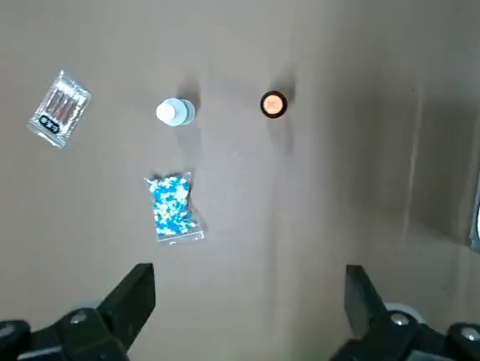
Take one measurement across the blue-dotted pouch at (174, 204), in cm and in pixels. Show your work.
Actual size ≈ 13.4 cm
Edges: (169, 176), (181, 241)
Size in the image = √((181 - 169)² + (241 - 176)²) = 66 px
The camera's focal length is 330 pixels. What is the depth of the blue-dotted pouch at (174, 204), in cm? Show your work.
Depth = focal length × actual size / size in the image = 330 × 13.4 / 66 = 67.0 cm
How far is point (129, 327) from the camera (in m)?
0.117
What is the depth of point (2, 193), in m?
0.641
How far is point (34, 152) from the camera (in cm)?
62.4
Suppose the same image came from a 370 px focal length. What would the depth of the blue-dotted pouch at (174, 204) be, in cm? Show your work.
Depth = focal length × actual size / size in the image = 370 × 13.4 / 66 = 75.1 cm
